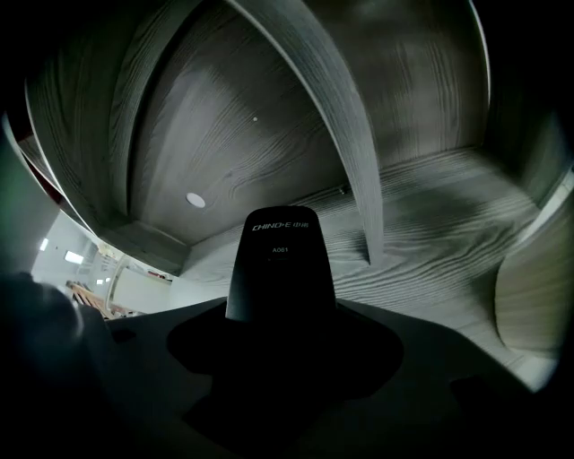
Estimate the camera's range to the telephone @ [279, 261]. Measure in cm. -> 10.0 cm
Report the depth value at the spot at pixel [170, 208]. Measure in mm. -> 293 mm
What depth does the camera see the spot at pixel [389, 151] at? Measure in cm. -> 13.6 cm
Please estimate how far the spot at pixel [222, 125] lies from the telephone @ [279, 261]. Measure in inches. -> 6.9 in
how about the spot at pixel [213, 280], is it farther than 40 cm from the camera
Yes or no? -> no
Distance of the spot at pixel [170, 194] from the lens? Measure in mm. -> 251 mm
